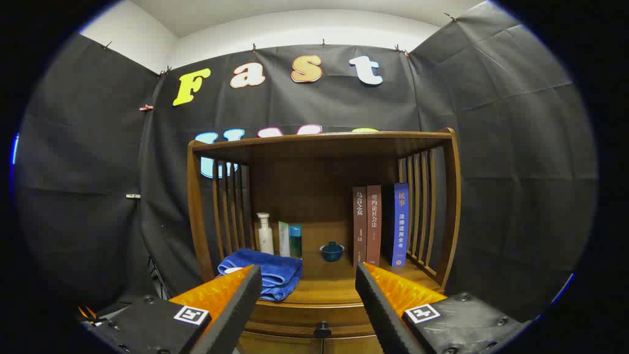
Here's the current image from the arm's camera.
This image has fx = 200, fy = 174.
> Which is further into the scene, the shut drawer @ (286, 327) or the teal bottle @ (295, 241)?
the teal bottle
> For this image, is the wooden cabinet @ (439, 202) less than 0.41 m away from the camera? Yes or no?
no
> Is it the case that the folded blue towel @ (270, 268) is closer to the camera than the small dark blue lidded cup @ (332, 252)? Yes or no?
yes
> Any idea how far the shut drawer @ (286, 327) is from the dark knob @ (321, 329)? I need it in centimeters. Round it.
9 cm
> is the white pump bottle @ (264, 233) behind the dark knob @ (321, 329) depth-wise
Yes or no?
yes
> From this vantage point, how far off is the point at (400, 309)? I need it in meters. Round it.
0.07 m
